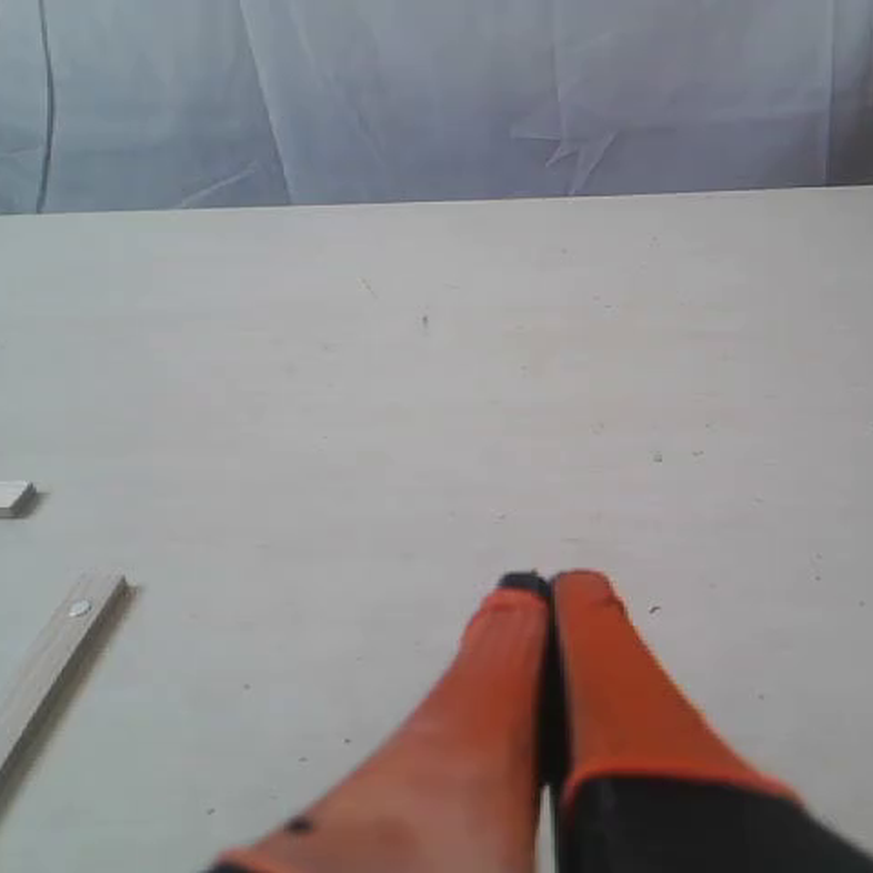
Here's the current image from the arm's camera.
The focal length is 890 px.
The gripper needs to line up with the holed stick seen at <44, 675>; what side-to-side move does that take? Give it in mm. Answer in a sentence.

The horizontal offset in the image from the tool tip to the holed stick seen at <44, 675> is 183 millimetres to the left.

Along the approach direction, how far must the gripper still advance to reach the holed stick seen at <44, 675>? Give it in mm. Answer in a sentence.

Along where the gripper points, the separation between its tips and the holed stick seen at <44, 675> is 173 millimetres.

Looking at this wrist-camera photo, should the end effector go up or down to be pointed right at the holed stick seen at <44, 675>? Answer in a sentence.

To be aimed dead at the holed stick seen at <44, 675>, I should move in my camera view down.

